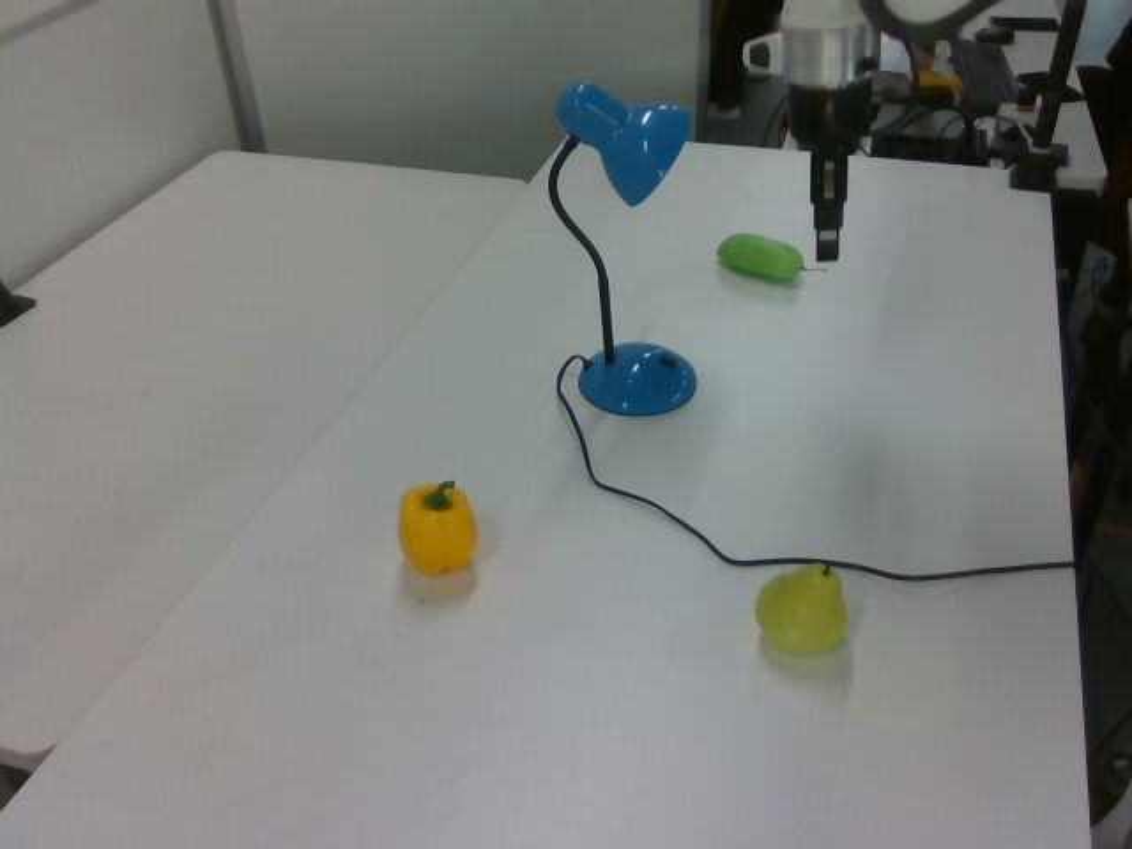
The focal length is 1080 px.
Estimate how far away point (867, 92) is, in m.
0.982
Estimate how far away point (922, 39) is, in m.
0.848
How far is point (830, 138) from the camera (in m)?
0.989
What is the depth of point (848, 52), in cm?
94.2
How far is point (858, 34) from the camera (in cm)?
93.6
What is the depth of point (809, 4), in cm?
93.2
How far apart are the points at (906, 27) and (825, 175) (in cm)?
18.4
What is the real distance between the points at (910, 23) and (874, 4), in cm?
3.2
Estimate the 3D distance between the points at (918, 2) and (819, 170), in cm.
20.7
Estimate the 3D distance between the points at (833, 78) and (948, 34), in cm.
12.9
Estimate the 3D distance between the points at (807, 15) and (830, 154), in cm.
12.7
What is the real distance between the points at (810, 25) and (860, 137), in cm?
11.6
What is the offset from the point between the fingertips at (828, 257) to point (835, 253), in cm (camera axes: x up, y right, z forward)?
0.2, 0.4, -1.1
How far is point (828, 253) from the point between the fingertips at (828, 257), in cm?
1.7
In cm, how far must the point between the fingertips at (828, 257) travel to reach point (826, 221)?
6.0
